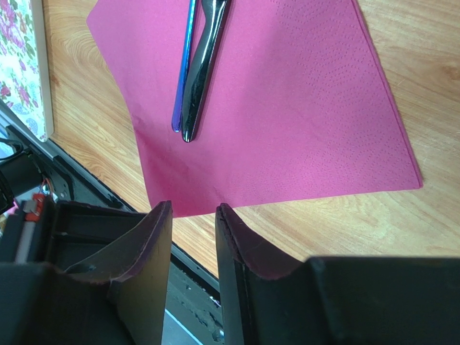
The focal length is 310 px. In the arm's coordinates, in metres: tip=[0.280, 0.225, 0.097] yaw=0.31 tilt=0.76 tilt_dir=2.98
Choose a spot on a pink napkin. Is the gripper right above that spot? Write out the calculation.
Pink napkin: pixel (303, 139)
Going straight down, the gripper lands at: (275, 144)
Offset right in the picture: about 0.018 m
Offset up in the picture: about 0.009 m
Picture right, in the arm's axes = (cos(yaw), sin(yaw)) = (cos(0.31), sin(0.31)) = (0.952, 0.305)
Picture up, in the arm's axes = (-sin(yaw), cos(yaw)) = (-0.305, 0.952)
Move = offset right * picture right + offset up * picture up = 0.018 * (0.952, 0.305) + 0.009 * (-0.305, 0.952) = (0.014, 0.014) m
Target = tip + move = (0.280, 0.225) + (0.014, 0.014) = (0.294, 0.239) m
Distance to move = sqrt(0.014^2 + 0.014^2) = 0.01980 m
Lined up (within 0.02 m)? 0.01980 < 0.02, so yes
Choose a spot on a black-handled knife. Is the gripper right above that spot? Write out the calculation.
Black-handled knife: pixel (200, 66)
Going straight down, the gripper lands at: (275, 144)
Offset right in the picture: about -0.058 m
Offset up in the picture: about 0.043 m
Picture right, in the arm's axes = (cos(yaw), sin(yaw)) = (cos(0.31), sin(0.31)) = (0.952, 0.305)
Picture up, in the arm's axes = (-sin(yaw), cos(yaw)) = (-0.305, 0.952)
Move = offset right * picture right + offset up * picture up = -0.058 * (0.952, 0.305) + 0.043 * (-0.305, 0.952) = (-0.068, 0.023) m
Target = tip + move = (0.280, 0.225) + (-0.068, 0.023) = (0.212, 0.248) m
Distance to move = sqrt((-0.068)^2 + 0.023^2) = 0.072 m
Lined up (within 0.02 m)? 0.072 >= 0.02, so no
